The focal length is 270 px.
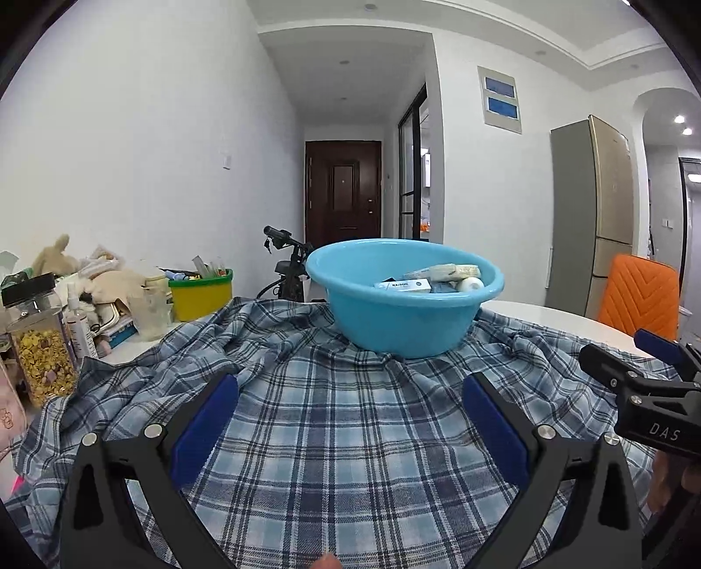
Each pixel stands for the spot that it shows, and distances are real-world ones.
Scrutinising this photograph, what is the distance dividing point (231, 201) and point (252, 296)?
69.3 cm

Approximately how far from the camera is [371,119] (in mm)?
3396

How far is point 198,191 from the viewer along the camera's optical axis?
98.2 centimetres

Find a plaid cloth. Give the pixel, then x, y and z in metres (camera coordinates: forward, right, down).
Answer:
[351,438], at (0.221, 0.001, 0.130)

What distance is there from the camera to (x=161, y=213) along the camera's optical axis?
736 mm

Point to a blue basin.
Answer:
(405, 298)

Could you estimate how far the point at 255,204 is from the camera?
1.790 meters

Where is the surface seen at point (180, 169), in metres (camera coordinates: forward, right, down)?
(0.807, -0.659, -0.489)

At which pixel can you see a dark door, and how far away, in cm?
[344,193], 404.0 cm

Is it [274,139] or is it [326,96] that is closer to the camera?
[274,139]

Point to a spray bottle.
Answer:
[79, 324]

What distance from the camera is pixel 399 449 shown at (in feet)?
0.660

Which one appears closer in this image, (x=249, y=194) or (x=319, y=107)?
(x=249, y=194)

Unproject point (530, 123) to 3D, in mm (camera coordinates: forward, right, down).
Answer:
(1329, 1321, -1264)

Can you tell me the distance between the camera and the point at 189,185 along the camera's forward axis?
2.933ft

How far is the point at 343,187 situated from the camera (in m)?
4.012

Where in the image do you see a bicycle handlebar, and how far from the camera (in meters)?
[281,237], 1.027 meters

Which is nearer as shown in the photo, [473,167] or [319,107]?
[473,167]

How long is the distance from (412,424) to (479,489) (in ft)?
0.324

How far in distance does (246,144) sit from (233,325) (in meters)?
1.572

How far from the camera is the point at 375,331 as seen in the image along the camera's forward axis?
0.338 m

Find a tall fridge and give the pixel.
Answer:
(589,210)

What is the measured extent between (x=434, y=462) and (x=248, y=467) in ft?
0.505
